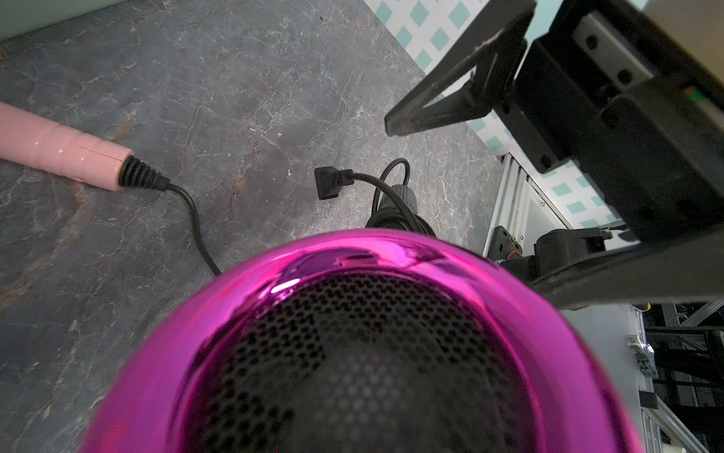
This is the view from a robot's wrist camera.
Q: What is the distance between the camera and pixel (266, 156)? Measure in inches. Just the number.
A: 11.2
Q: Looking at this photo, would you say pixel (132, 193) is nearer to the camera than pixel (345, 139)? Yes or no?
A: Yes
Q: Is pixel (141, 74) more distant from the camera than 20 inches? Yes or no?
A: No
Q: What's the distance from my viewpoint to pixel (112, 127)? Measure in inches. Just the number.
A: 8.6
